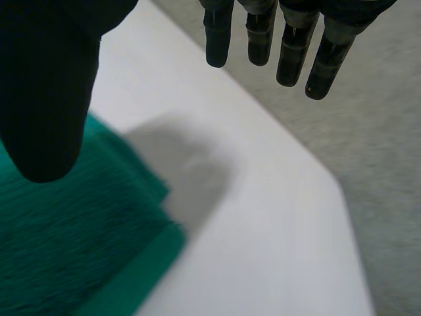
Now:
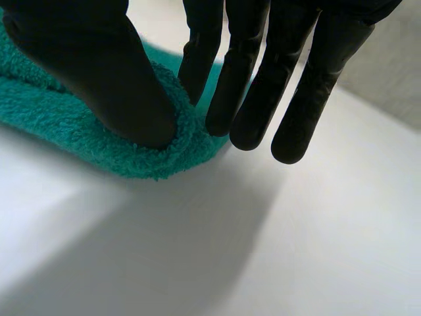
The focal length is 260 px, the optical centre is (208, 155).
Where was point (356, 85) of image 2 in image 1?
[240, 70]
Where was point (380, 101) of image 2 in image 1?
[260, 91]
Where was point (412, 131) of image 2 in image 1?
[284, 128]
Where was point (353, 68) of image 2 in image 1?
[238, 50]
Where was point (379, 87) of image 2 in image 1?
[260, 76]
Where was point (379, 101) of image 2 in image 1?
[260, 91]
